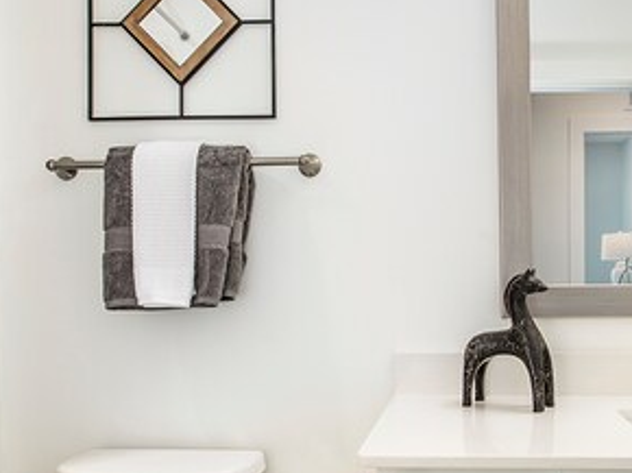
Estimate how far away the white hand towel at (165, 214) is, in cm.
159.4
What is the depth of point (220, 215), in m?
1.60
